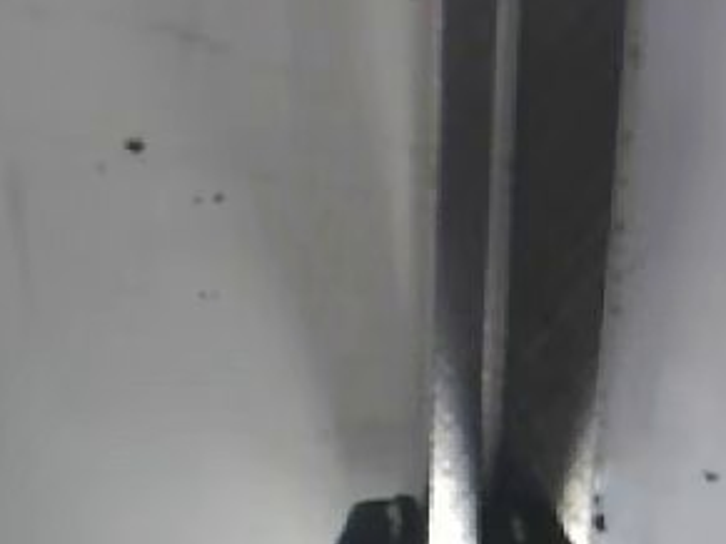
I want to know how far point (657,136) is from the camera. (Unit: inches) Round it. 5 in.
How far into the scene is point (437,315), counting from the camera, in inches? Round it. 5 in.
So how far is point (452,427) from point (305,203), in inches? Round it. 1 in.
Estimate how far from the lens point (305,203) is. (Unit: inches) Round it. 5 in.
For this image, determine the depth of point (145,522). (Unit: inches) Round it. 5 in.
